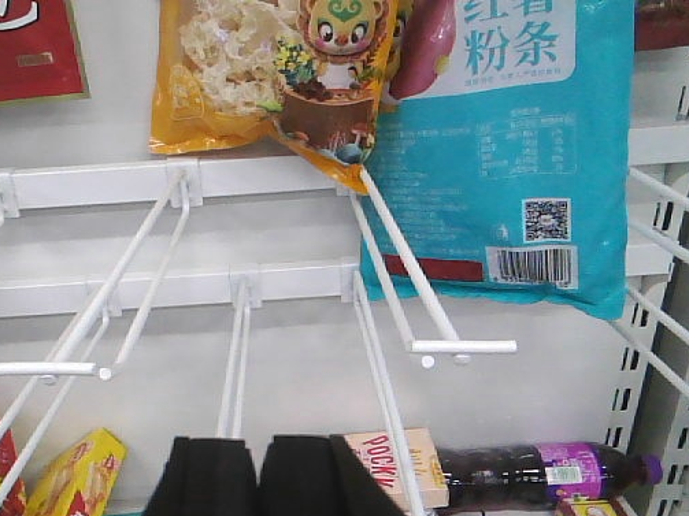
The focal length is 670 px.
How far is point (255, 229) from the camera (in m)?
0.579
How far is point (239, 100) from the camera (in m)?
0.464
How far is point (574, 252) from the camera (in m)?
0.443
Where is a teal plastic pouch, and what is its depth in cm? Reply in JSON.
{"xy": [497, 167], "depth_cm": 44.0}
